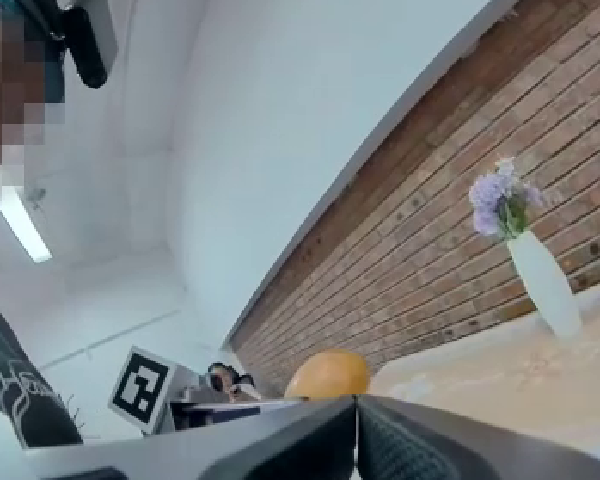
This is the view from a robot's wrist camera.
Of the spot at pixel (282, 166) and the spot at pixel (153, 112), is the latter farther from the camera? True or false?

true

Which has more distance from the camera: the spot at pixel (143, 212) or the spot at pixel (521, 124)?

the spot at pixel (143, 212)

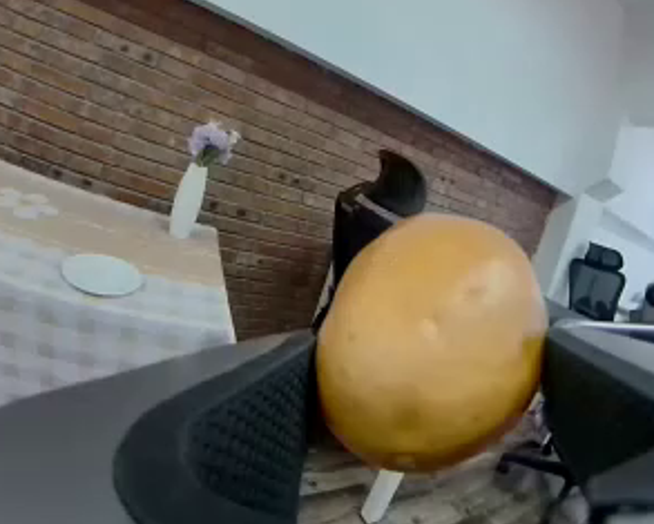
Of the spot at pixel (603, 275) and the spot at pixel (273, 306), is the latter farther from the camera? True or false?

false

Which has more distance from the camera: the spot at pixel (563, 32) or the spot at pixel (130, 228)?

the spot at pixel (563, 32)

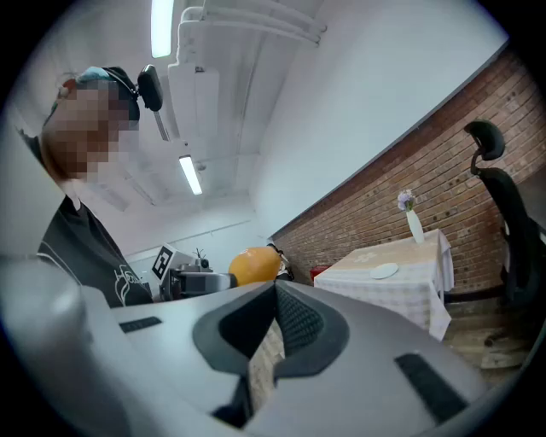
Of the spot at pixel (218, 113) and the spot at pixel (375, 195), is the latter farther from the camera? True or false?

false

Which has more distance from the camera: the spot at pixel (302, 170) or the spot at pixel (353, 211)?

the spot at pixel (302, 170)

